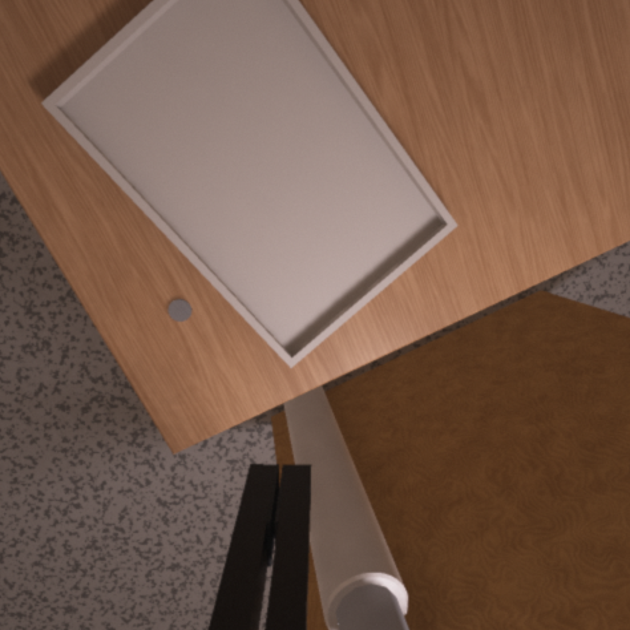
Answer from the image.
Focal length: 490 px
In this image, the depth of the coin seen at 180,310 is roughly 417 millimetres.
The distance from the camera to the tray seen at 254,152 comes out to 395 millimetres.
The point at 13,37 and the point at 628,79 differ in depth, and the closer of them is the point at 13,37.
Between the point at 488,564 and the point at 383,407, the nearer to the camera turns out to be the point at 488,564.
